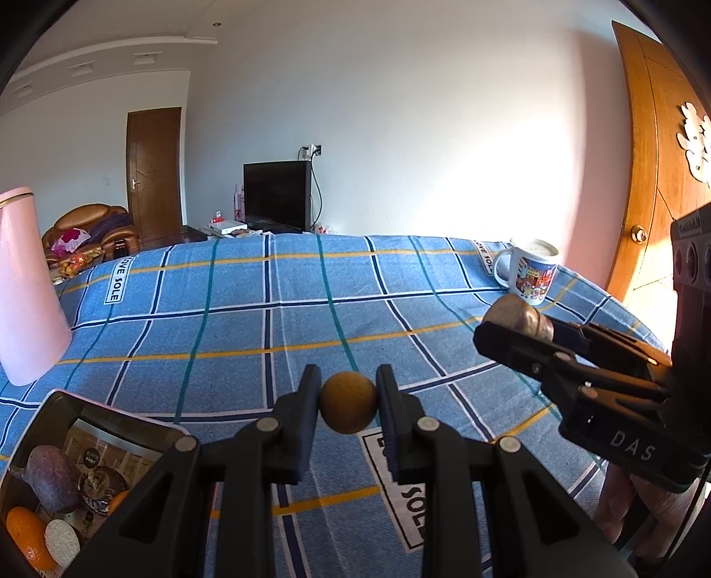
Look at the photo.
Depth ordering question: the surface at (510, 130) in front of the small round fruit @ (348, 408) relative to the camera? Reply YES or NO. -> NO
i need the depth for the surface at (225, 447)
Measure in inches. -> 2.7 in
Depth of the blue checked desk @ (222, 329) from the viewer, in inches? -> 10.9 in
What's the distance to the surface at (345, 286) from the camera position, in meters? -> 0.363 m
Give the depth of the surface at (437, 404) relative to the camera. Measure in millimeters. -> 205 mm
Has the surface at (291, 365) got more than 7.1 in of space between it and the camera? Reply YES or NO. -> YES
